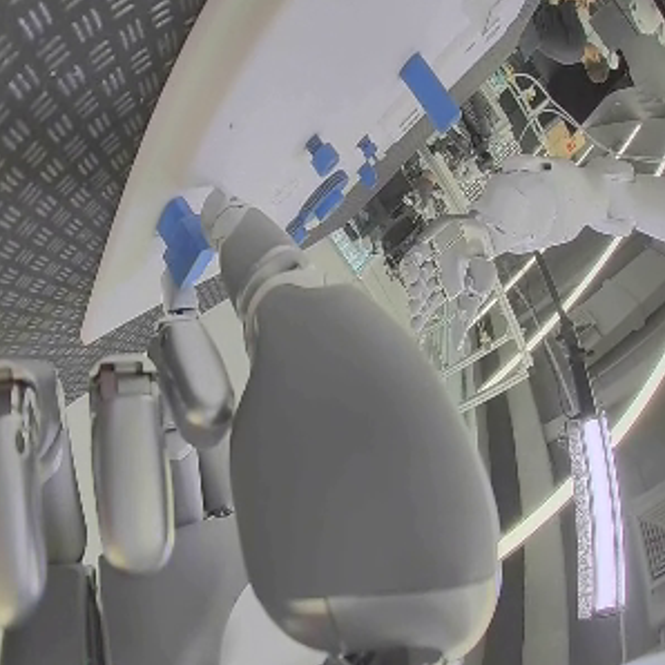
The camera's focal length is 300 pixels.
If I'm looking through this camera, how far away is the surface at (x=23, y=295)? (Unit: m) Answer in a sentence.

The estimated depth of the surface at (x=23, y=295) from the camera is 0.073 m.

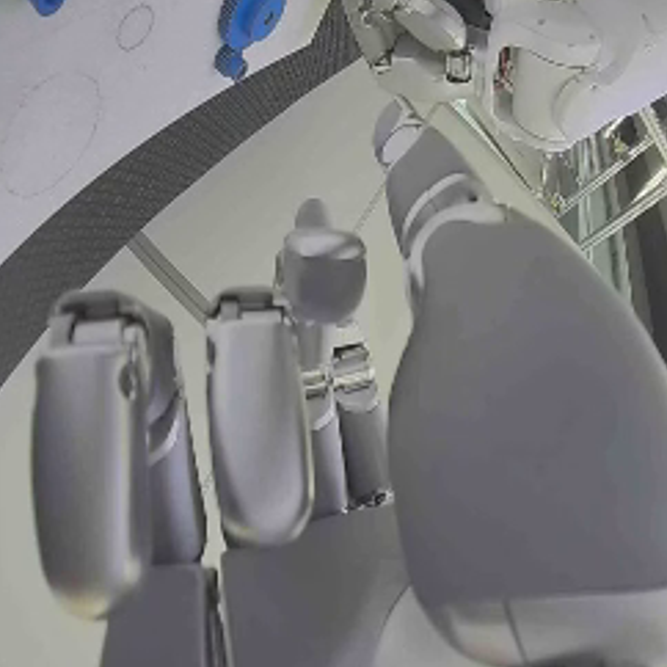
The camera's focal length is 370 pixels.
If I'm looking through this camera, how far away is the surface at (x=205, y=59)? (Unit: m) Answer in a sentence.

The estimated depth of the surface at (x=205, y=59) from the camera is 0.247 m.

